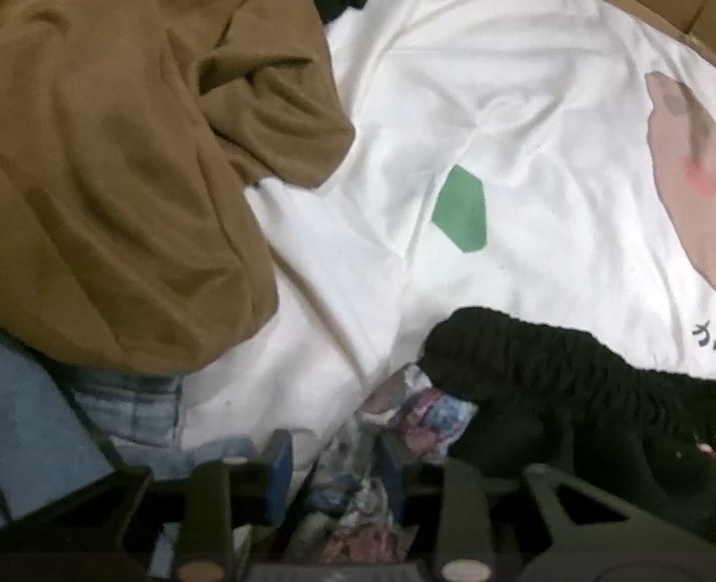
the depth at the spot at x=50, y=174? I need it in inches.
around 5.1 in

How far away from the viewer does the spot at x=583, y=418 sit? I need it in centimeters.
around 16.4 cm

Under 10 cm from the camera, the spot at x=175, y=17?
nope

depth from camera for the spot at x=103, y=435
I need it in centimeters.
around 14.8 cm

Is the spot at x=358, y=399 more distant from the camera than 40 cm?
nope

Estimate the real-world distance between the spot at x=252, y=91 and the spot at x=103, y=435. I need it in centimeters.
around 15.7 cm

